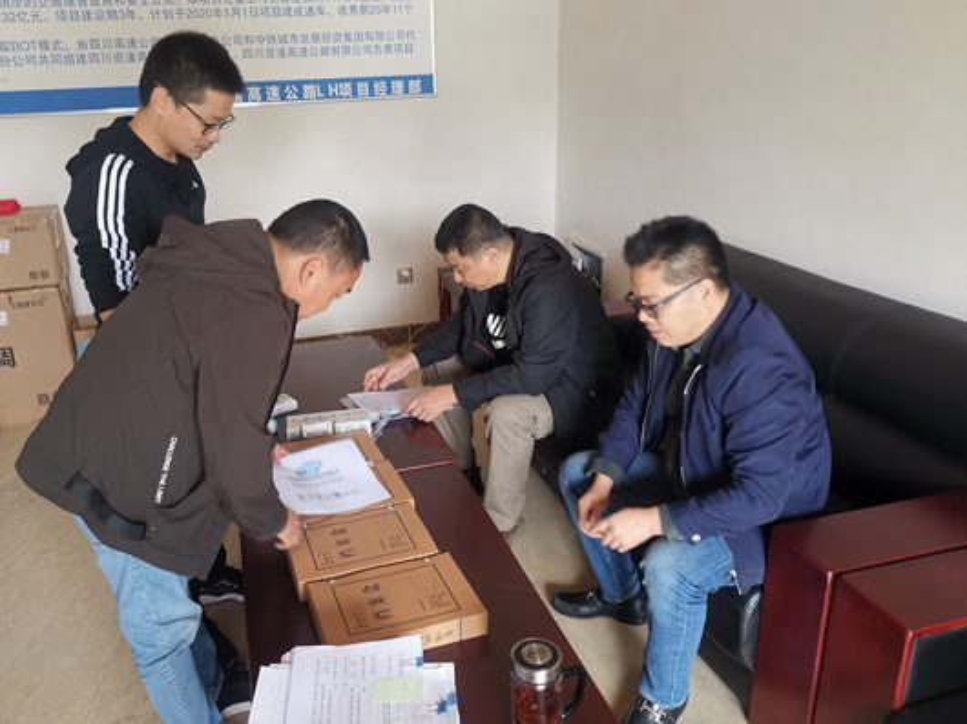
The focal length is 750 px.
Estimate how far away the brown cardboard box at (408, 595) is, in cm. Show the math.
Edge pixels: (317, 634), (478, 597)
Real size ≈ 33.2 cm
Apparent size = √((478 − 317)² + (634 − 597)²) = 165 px
Depth = focal length × real size / apparent size = 750 × 33.2 / 165 = 150.9 cm
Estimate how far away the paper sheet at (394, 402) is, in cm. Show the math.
Edge pixels: (347, 396), (430, 388)
Real size ≈ 28.2 cm
Apparent size = √((430 − 347)² + (396 − 388)²) = 83 px
Depth = focal length × real size / apparent size = 750 × 28.2 / 83 = 254.8 cm
